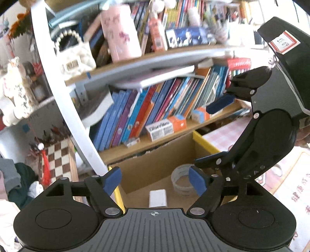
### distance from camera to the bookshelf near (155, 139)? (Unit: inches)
20.1 inches

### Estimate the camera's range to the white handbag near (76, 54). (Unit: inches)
11.7 inches

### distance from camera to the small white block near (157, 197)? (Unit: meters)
0.329 meters

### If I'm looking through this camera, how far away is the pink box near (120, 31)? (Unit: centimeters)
29.1 centimeters

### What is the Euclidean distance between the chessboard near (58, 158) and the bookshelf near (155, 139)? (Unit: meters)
0.342 meters

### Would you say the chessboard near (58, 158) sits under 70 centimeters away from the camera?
yes

